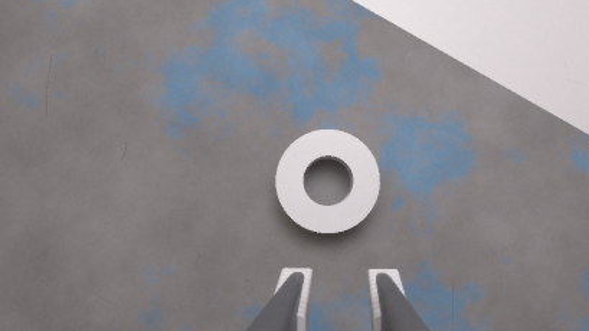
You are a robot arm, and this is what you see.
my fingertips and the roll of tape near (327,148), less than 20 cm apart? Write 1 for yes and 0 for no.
1

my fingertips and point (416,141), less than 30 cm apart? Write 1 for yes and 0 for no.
1

